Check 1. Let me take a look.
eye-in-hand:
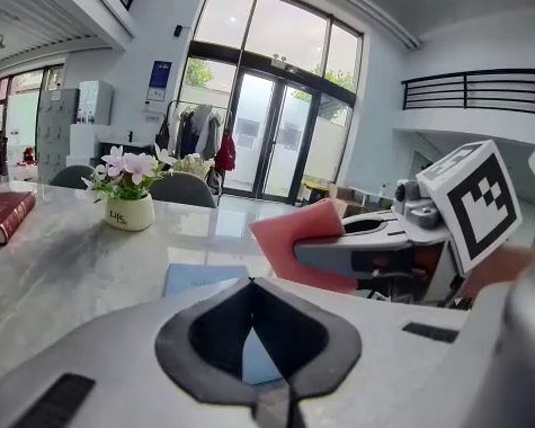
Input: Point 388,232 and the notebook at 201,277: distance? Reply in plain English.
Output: Straight line: 28.2 centimetres.
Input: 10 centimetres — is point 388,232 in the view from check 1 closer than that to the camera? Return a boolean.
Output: false
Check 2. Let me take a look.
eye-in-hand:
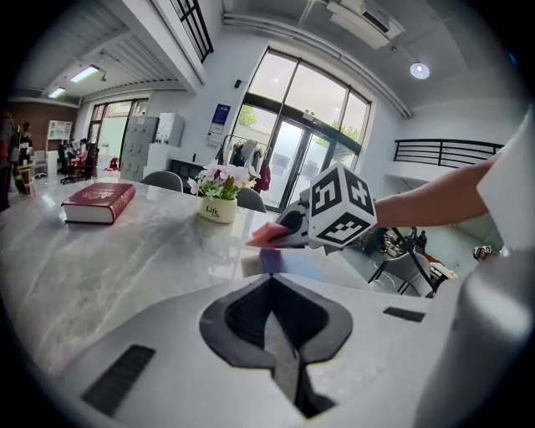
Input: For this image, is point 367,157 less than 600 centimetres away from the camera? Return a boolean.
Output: true
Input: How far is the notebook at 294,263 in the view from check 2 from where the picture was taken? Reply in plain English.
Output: About 29.7 centimetres.
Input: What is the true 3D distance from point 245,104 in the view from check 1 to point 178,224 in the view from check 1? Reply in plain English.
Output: Roughly 311.9 centimetres in a straight line.
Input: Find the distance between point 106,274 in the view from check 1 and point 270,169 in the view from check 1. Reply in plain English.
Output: About 331.1 centimetres.
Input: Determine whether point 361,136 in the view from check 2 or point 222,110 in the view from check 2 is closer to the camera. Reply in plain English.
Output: Point 222,110 in the view from check 2 is closer.
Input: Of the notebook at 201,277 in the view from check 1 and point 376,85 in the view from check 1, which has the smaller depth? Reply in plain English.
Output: That's the notebook at 201,277 in the view from check 1.
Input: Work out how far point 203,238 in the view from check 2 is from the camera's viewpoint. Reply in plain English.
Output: It's roughly 28.8 centimetres from the lens.
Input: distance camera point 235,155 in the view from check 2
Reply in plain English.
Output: The camera is 244.6 centimetres from point 235,155 in the view from check 2.
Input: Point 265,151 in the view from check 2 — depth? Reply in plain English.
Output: About 287.7 centimetres from the camera.
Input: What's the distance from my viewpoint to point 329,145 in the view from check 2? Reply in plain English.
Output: It's roughly 312.1 centimetres from the lens.
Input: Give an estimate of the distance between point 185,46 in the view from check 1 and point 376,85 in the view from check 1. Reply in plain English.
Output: About 402.3 centimetres.
